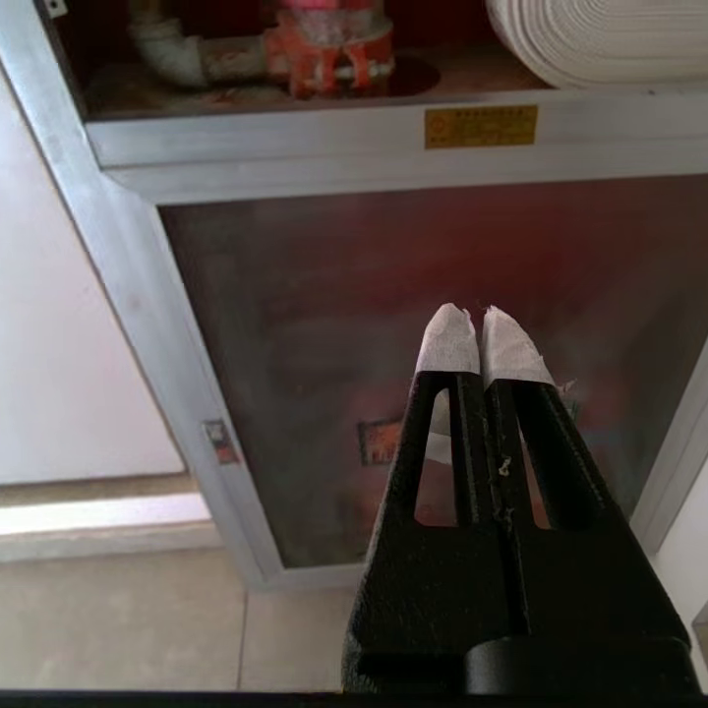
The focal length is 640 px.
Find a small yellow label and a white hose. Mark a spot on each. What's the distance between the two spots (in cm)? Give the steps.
Small yellow label: at (487, 126), depth ≈ 51.9 cm
White hose: at (588, 42), depth ≈ 51.1 cm
Gap across the image ≈ 10.4 cm
Depth gap = 51.9 - 51.1 = 0.8 cm
Straight-line distance = √(gap across the image² + depth gap²) = √(10.4² + 0.8²) = 10.4 cm
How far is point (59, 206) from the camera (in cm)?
78.3
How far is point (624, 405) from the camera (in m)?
0.81
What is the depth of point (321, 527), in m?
0.96
